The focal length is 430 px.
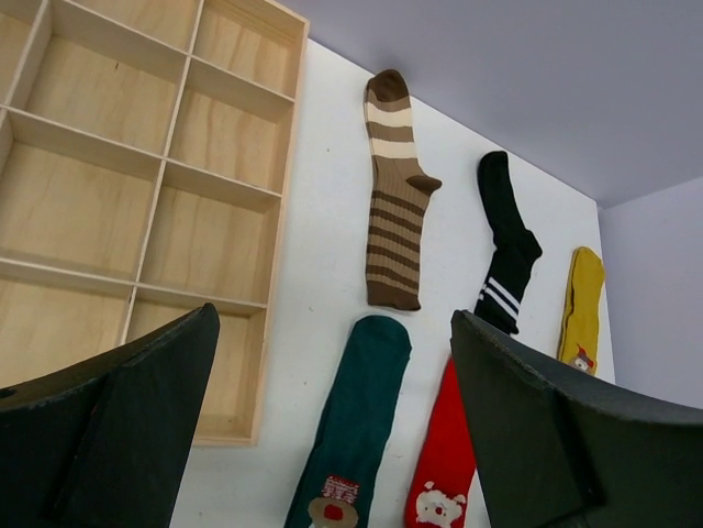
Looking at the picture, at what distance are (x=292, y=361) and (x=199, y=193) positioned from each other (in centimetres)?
18.8

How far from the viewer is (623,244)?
2.719ft

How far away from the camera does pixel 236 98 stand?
444mm

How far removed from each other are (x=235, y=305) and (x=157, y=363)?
0.276 m

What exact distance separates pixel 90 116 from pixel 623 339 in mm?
878

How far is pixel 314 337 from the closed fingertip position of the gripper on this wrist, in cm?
30.8

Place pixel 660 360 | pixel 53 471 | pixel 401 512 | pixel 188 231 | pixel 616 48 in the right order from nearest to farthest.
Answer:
pixel 53 471
pixel 188 231
pixel 401 512
pixel 616 48
pixel 660 360

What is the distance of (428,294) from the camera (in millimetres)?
551

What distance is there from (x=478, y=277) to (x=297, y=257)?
282mm

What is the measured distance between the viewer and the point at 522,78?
573 mm

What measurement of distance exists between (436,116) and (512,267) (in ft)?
0.828

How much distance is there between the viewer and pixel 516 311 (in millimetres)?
627

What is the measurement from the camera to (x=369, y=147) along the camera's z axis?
55.3 centimetres

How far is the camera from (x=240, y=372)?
397mm

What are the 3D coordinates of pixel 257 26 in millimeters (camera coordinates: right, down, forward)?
(-105, -271, 483)

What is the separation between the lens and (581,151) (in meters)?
0.709

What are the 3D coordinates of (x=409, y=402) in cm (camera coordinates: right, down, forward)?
(6.9, 15.6, 49.7)

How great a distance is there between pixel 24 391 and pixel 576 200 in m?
0.893

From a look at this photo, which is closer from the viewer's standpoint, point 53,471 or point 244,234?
point 53,471

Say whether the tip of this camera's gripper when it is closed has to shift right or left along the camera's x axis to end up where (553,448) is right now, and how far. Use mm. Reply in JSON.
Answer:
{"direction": "right", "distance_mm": 42}

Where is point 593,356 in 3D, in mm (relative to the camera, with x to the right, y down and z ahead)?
(396, 146, 692)

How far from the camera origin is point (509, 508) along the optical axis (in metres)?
0.095

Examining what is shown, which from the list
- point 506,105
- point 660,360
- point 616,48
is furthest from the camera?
point 660,360

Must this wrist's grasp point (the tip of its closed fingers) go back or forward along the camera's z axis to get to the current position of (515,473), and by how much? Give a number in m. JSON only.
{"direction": "back", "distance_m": 0.058}

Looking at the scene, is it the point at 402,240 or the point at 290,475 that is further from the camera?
the point at 402,240

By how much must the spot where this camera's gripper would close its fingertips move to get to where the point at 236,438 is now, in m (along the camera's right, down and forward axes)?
(-0.084, 0.119, 0.192)

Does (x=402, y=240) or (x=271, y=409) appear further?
(x=402, y=240)
